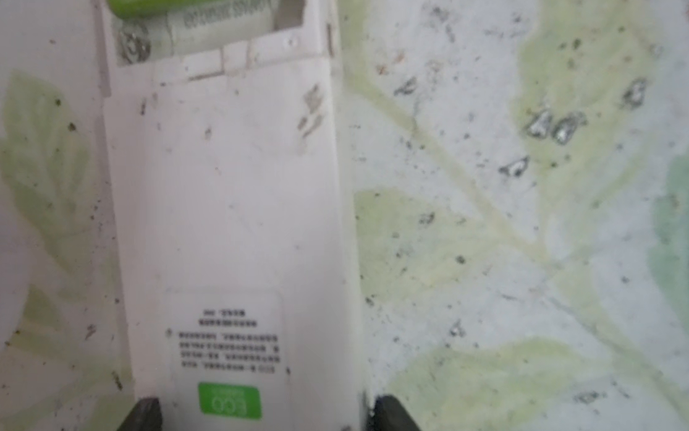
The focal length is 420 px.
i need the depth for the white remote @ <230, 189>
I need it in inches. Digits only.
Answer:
3
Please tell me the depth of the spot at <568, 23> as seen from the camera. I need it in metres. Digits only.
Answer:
0.10
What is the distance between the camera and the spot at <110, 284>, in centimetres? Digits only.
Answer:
11
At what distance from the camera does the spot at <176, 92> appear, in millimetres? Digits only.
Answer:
82
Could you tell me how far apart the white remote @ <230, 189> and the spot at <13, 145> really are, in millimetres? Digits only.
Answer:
73
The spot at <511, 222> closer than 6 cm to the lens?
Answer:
no
